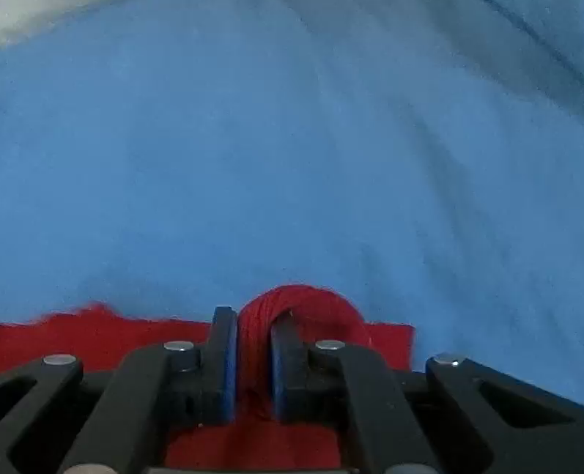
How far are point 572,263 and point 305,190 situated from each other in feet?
0.65

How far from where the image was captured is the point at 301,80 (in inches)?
20.61

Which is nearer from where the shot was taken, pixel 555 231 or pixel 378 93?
pixel 555 231

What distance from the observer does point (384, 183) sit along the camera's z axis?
0.38m

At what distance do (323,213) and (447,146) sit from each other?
10.7cm

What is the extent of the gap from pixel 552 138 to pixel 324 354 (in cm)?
33.4

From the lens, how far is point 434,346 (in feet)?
0.93

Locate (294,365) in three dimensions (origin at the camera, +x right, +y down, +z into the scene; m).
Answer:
(0.001, 0.025, 0.102)

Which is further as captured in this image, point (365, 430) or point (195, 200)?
point (195, 200)

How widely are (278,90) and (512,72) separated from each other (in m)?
0.23

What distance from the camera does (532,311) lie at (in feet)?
0.92

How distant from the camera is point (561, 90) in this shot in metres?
0.39

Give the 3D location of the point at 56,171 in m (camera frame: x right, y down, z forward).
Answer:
(-0.244, -0.066, 0.528)

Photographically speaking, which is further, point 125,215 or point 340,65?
point 340,65

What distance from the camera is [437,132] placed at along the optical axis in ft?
1.33

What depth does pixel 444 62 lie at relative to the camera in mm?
466

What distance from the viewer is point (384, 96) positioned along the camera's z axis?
1.506ft

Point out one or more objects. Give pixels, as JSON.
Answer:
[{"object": "garment", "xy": [300, 308]}]
